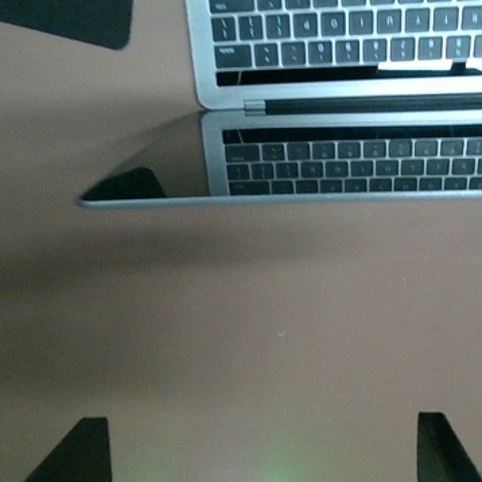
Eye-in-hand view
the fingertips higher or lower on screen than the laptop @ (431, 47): lower
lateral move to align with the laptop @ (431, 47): 4.0 inches right
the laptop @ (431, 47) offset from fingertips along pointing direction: 8.2 inches
